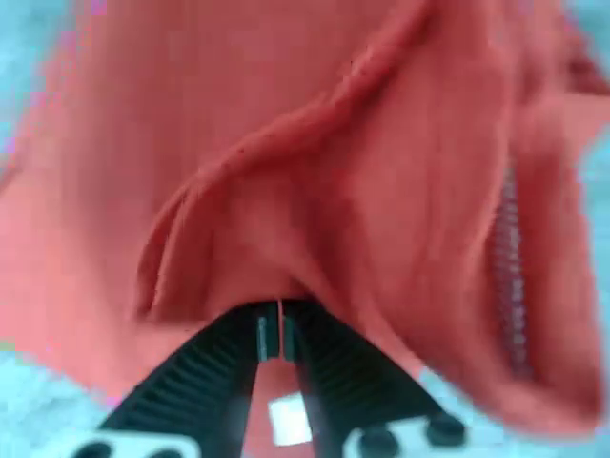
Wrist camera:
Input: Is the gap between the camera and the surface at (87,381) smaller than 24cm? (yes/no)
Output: Yes.
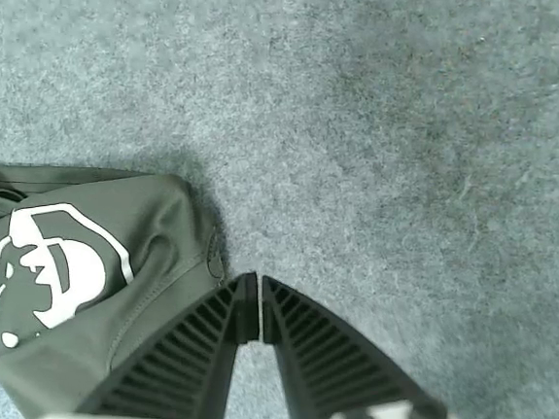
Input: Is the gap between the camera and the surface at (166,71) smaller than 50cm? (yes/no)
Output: Yes.
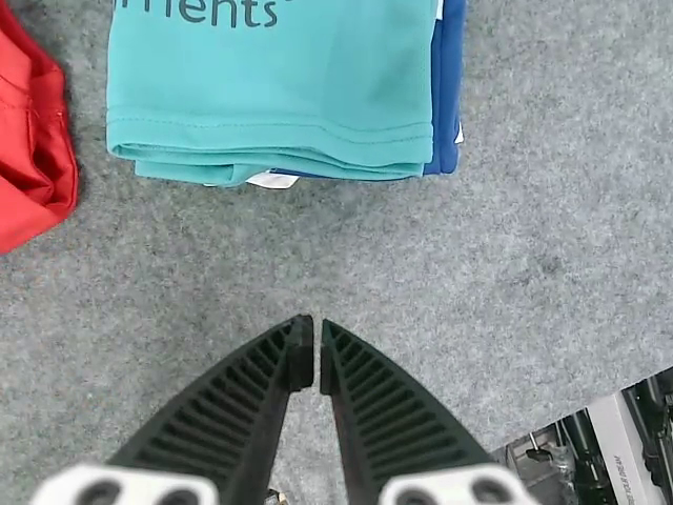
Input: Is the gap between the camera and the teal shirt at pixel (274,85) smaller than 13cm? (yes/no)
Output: No.
